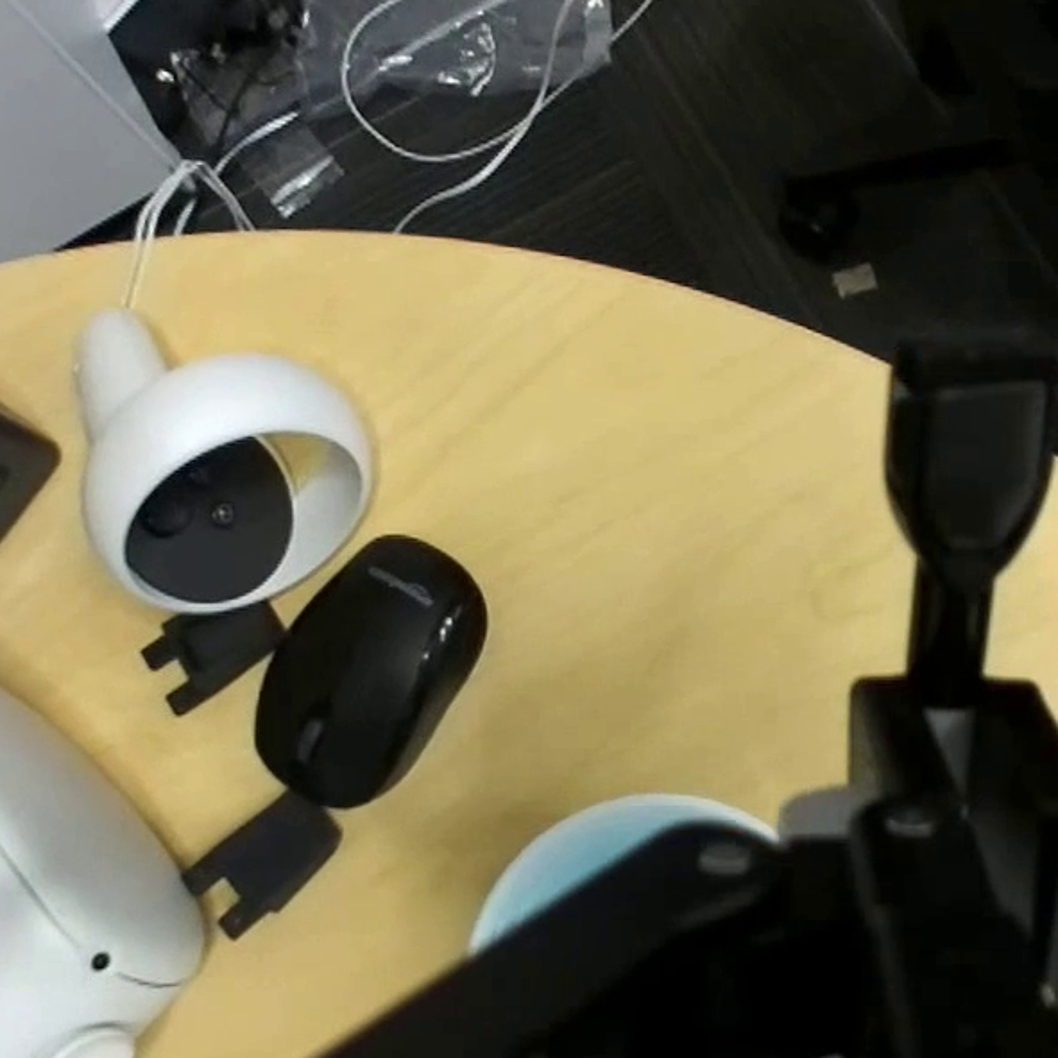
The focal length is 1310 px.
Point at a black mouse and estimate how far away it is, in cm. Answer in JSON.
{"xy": [369, 672], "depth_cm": 42.9}
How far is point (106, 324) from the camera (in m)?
0.465
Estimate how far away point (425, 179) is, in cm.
130.7
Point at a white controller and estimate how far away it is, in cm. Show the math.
Pixel: (228, 486)
Opposite edges: (88, 443), (359, 523)
Span in pixels = sqrt((359 - 88)^2 + (523 - 443)^2) = 283 px
Real span: about 9.4 cm
Distance from the camera = focal length * real span / span in pixels = 1310 * 9.4 / 283 = 43.5 cm
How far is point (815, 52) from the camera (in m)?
1.291
